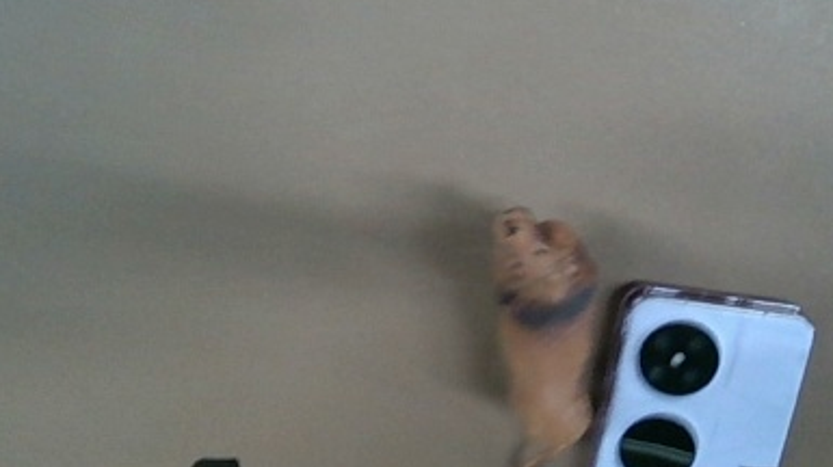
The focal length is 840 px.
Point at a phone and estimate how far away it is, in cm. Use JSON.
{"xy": [702, 366], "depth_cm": 31.2}
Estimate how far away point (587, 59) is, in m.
0.301
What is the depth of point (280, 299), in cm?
31.9
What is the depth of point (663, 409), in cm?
31.7
